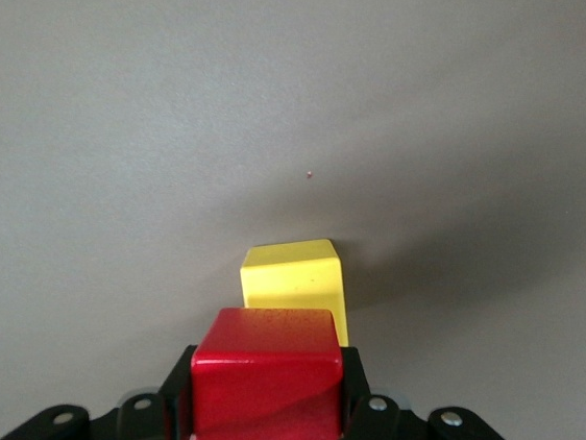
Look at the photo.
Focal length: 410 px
### Say the depth of the point at (328,97). Reply in plain English.
It's about 233 mm away.

### Tell me the distance between the camera and the point at (334,392). Reply in plain English.
It's roughly 135 mm from the lens.

### what's the real distance the point at (317,37) to the yellow cube seen at (294,284)
Reply in plain English.
Roughly 139 mm in a straight line.

### I'd like to know the distance between the point at (142,174) and the deep red cube seen at (267,371). Reply in plain English.
Straight line: 153 mm.

### what is distance of the yellow cube seen at (294,284) to the camera
Reply in plain English.
199 mm, roughly.

### Verify: the deep red cube seen at (267,371) has smaller depth from the camera than the point at (70,303).
Yes

### the depth at the point at (142,174)? Reply in plain English.
I'd say 238 mm.

### What distance is there between the point at (334,392) and the point at (356,328)? Reply in plain English.
Looks like 124 mm.

